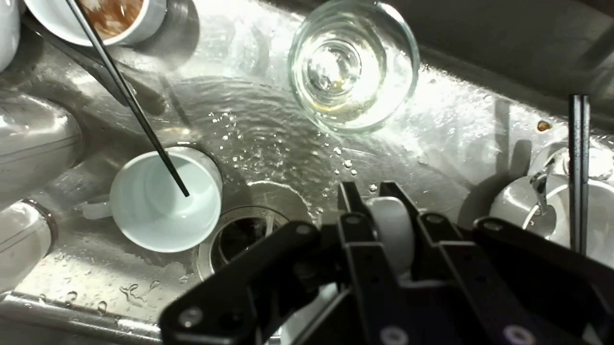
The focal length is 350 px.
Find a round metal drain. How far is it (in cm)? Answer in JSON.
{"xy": [248, 223], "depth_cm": 38.0}
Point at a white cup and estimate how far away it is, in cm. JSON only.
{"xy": [167, 221], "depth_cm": 33.6}
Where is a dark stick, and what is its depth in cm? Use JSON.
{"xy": [150, 134], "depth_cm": 27.0}
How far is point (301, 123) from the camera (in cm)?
35.3
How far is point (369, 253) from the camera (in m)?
0.10
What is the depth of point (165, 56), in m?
0.33
